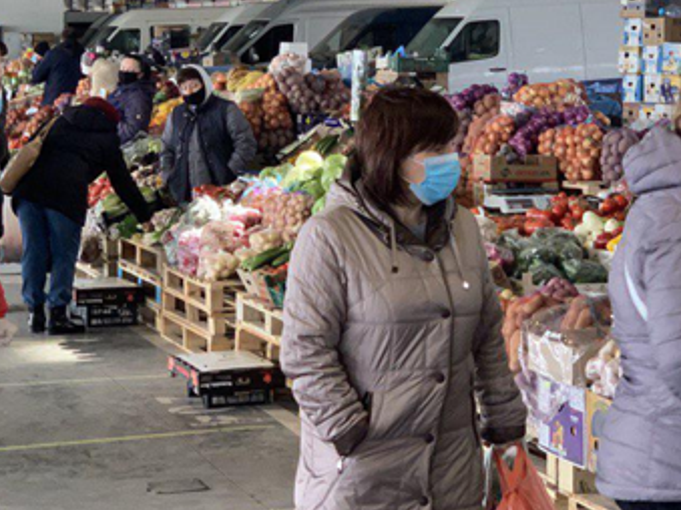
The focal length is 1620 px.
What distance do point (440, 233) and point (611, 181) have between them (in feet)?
18.7

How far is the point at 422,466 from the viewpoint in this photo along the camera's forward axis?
10.7 ft

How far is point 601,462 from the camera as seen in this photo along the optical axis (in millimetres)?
3092

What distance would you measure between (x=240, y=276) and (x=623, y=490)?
217 inches

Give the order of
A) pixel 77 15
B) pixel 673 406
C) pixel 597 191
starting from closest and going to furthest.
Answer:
pixel 673 406 < pixel 597 191 < pixel 77 15

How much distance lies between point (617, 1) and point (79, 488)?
11879 millimetres

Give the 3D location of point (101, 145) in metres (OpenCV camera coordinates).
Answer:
(-1.41, -0.65, 9.59)

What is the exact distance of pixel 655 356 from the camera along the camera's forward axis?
9.47 feet

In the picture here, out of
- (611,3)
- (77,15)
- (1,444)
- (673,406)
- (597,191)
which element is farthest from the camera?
(77,15)

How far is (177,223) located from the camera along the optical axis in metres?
9.96

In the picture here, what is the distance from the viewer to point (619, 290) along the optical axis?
3.05 m

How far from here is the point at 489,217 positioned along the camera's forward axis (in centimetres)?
829

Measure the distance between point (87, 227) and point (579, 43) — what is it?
7.36 metres

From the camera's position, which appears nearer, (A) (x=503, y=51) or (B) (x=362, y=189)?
(B) (x=362, y=189)

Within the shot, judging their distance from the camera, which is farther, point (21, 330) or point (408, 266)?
point (21, 330)

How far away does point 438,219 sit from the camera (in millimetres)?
3380

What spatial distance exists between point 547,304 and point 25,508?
2.11 meters

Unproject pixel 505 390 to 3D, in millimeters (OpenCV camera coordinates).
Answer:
(360, 296, 3531)

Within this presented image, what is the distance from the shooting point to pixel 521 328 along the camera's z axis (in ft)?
17.6

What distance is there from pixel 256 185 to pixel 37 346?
5.17ft

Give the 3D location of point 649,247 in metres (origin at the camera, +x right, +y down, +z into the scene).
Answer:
(0.56, -0.01, 2.91)

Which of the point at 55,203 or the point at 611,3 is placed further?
the point at 611,3

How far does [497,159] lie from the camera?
919cm
